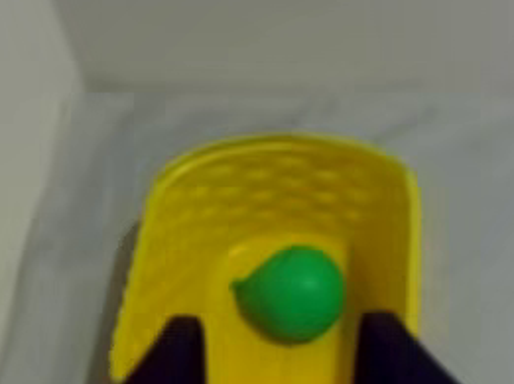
Is the pear located up or down from the basket at (268, 174), as seen in the picture?
Answer:
Down
Is the pear wider than 6 inches in width? (yes/no)
Answer:
No
